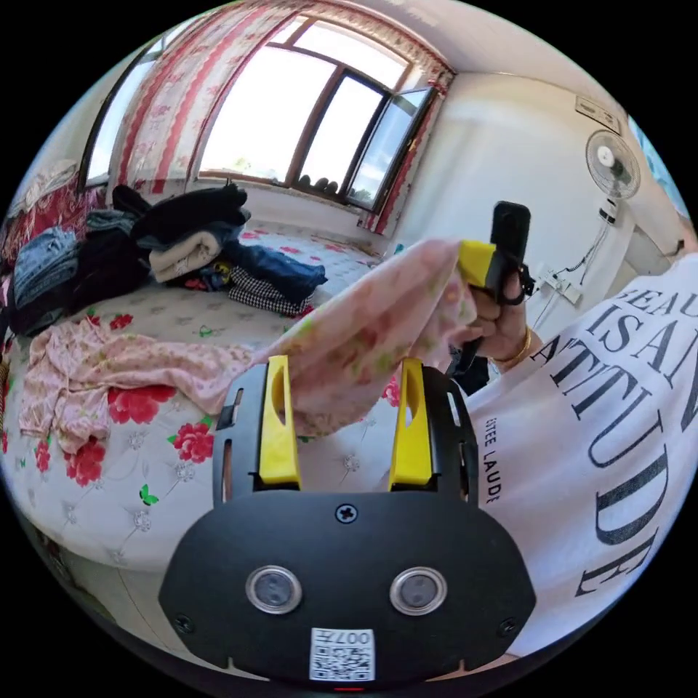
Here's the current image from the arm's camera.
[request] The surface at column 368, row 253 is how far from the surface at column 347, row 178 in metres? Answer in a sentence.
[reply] From the surface at column 347, row 178 to the surface at column 368, row 253 it is 0.92 m.
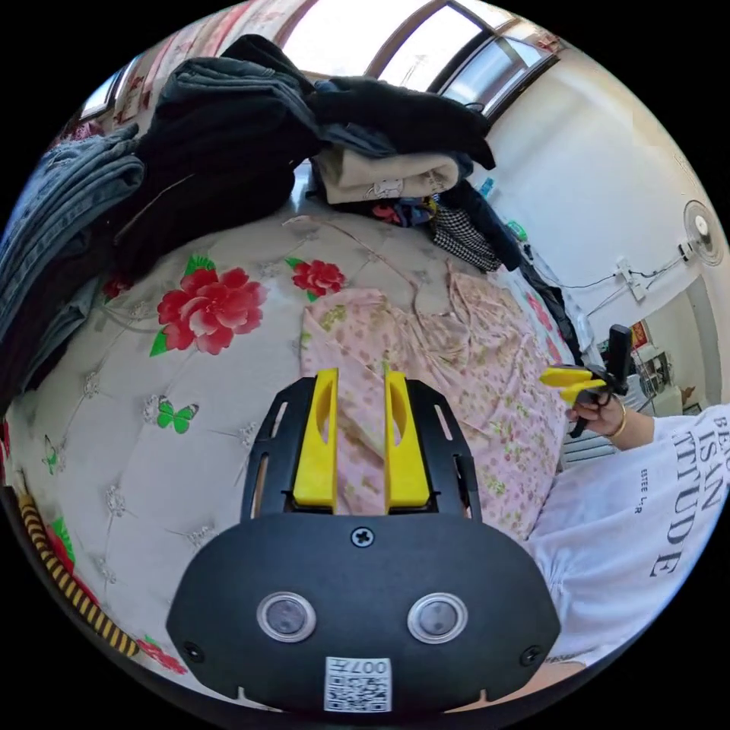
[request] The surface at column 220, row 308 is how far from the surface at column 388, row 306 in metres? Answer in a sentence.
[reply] From the surface at column 388, row 306 to the surface at column 220, row 308 it is 0.26 m.
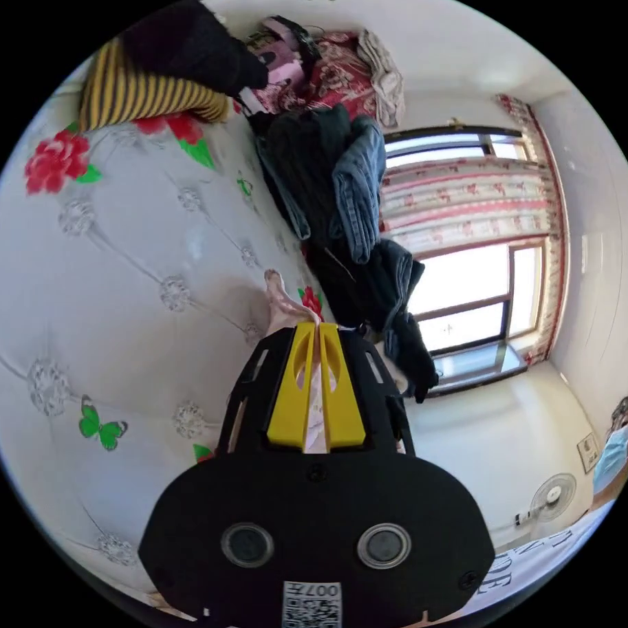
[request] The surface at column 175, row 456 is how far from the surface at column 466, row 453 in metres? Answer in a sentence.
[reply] From the surface at column 466, row 453 to the surface at column 175, row 456 it is 2.54 m.
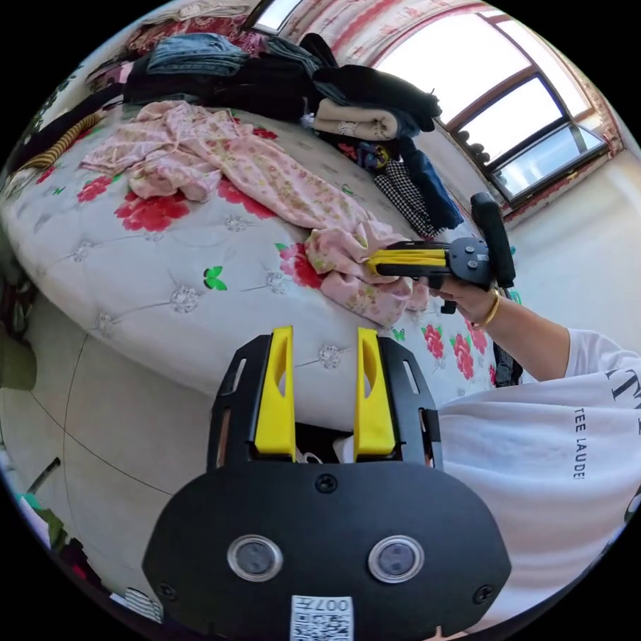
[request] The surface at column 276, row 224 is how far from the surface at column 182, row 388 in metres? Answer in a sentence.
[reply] From the surface at column 182, row 388 to the surface at column 276, row 224 it is 0.30 m.
